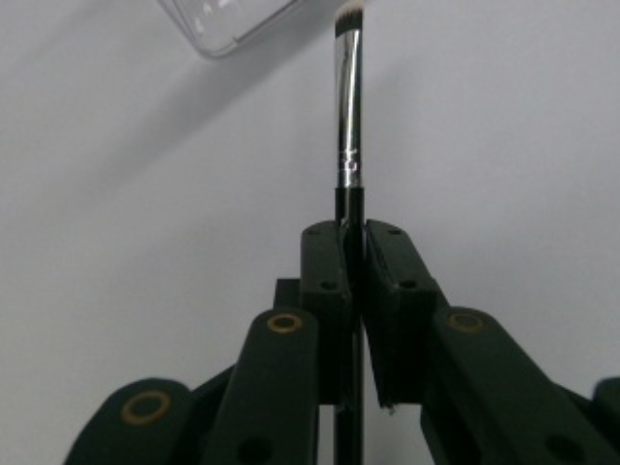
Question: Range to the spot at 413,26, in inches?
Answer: 6.0 in

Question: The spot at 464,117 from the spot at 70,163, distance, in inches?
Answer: 5.5 in

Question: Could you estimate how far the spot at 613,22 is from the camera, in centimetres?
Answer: 14.8 cm

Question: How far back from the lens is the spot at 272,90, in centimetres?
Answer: 15.0 cm

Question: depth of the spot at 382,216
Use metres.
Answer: 0.140 m

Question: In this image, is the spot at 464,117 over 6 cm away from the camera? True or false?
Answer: true

